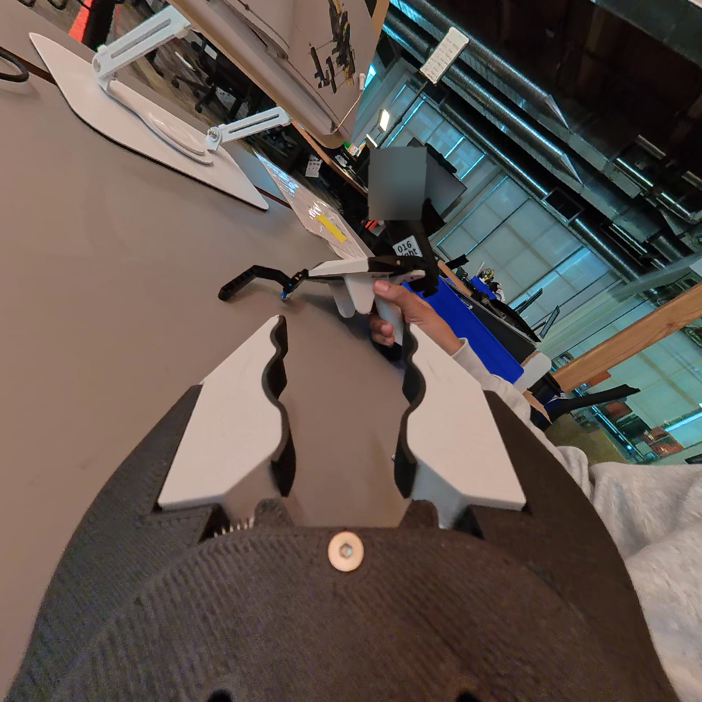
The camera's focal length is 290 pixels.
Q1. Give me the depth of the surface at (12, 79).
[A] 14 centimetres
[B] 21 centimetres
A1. [B] 21 centimetres

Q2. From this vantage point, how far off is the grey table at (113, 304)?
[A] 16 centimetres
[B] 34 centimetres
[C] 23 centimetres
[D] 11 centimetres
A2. [A] 16 centimetres

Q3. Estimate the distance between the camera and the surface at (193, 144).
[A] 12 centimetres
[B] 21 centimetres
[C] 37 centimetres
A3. [C] 37 centimetres

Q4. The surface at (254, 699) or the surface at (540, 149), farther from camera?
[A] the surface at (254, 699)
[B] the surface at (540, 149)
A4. [B] the surface at (540, 149)

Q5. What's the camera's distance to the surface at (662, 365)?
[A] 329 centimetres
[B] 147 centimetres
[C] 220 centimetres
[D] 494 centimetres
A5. [D] 494 centimetres

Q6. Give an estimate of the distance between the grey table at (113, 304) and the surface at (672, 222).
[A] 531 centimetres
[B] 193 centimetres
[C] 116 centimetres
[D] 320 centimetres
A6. [A] 531 centimetres

